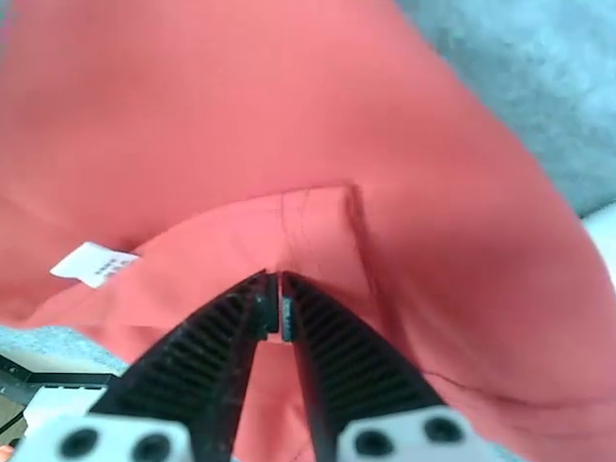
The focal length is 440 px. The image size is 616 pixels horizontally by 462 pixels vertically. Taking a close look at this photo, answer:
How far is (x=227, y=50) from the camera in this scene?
100mm

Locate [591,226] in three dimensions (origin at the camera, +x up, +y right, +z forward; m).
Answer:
(0.001, 0.072, 0.115)

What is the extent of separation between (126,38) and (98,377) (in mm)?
199

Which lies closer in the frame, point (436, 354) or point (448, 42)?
point (448, 42)

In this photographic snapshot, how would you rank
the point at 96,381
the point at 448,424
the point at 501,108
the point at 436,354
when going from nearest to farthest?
the point at 448,424
the point at 501,108
the point at 436,354
the point at 96,381

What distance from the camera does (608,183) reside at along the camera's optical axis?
11.4 centimetres

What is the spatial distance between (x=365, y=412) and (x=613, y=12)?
0.094m

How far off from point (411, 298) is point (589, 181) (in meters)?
0.054

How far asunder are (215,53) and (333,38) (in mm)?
27

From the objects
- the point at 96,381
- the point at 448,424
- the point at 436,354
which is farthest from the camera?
the point at 96,381

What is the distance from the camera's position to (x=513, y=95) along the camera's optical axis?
0.104m

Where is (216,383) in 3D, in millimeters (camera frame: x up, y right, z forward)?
(-31, -19, 90)

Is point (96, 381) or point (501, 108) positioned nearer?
point (501, 108)

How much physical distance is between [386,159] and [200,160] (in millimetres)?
49

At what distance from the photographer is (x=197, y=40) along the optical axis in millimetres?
99

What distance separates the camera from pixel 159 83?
4.20 inches

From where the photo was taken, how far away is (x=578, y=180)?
0.115m

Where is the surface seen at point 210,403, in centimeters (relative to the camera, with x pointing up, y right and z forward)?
(-3.3, -1.9, 8.5)

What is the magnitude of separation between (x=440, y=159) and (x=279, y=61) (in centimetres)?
4.4

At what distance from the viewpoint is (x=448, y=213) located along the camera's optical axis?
0.368 feet

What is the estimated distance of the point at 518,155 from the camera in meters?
0.102

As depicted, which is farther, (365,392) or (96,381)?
(96,381)

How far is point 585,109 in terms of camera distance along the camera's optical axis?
104 millimetres
